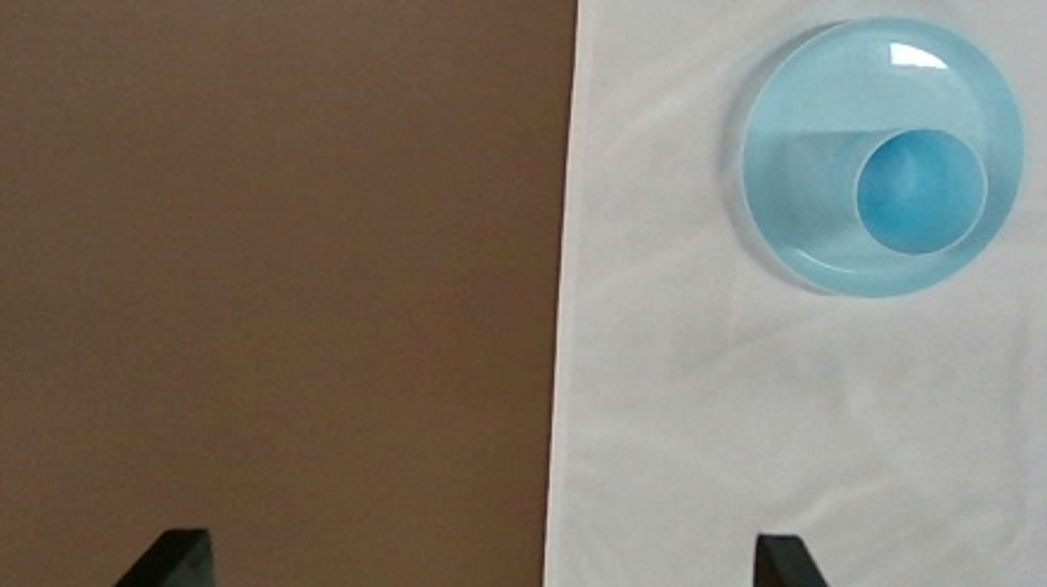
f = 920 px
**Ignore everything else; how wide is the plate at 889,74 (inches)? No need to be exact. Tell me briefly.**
The real width of the plate at 889,74 is roughly 7 inches.

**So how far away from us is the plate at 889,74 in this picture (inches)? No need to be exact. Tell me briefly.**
The estimated depth of the plate at 889,74 from the camera is 24 inches.

